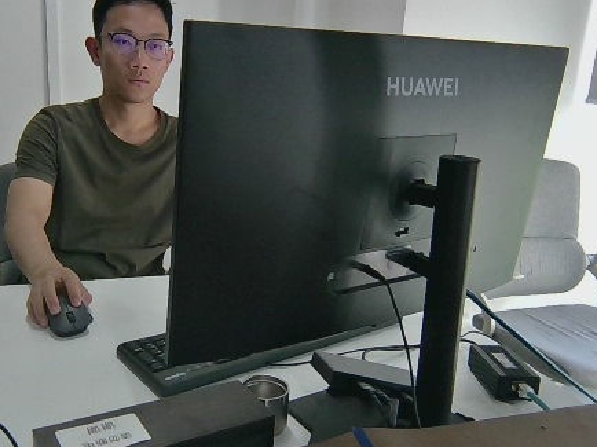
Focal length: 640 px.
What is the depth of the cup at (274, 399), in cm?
72.3
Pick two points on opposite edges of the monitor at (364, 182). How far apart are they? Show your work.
True size: about 31.7 cm
Endpoints: (354, 332), (375, 35)
Size in pixels = sqrt((375 - 354)^2 + (332 - 35)^2) = 298 px
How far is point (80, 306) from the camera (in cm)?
97.5
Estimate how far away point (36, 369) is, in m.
0.852
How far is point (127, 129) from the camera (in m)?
1.468
